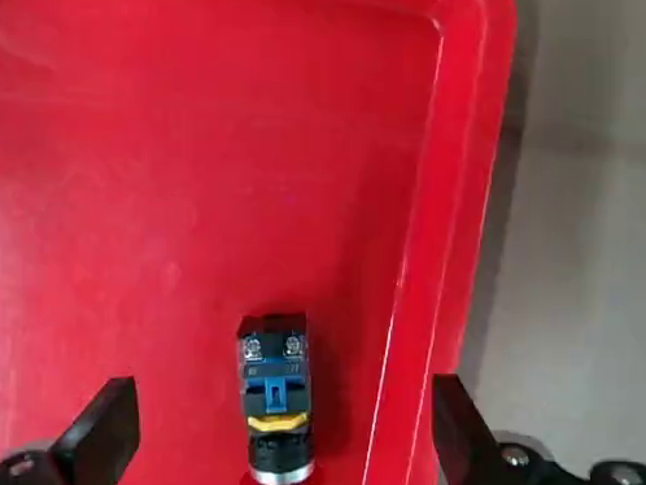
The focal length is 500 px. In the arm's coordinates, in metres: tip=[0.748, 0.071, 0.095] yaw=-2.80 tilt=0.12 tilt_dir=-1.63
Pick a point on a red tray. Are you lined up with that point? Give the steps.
Red tray: pixel (471, 151)
Where the gripper would land: (290, 336)
Error right in the image ≈ 0.077 m
Error up in the image ≈ 0.077 m
Image right, in the arm's axes = (cos(yaw), sin(yaw)) = (cos(-2.80), sin(-2.80)) = (-0.942, -0.335)
Image up, in the arm's axes = (-sin(yaw), cos(yaw)) = (0.335, -0.942)
Move = error right × image right + error up × image up = 0.077 × (-0.942, -0.335) + 0.077 × (0.335, -0.942) = (-0.047, -0.098) m
Target = tip + move = (0.748, 0.071) + (-0.047, -0.098) = (0.701, -0.027) m
Distance to move = √((-0.047)² + (-0.098)²) = 0.109 m
Lined up (within 0.02 m)? 0.109 ≥ 0.02, so no
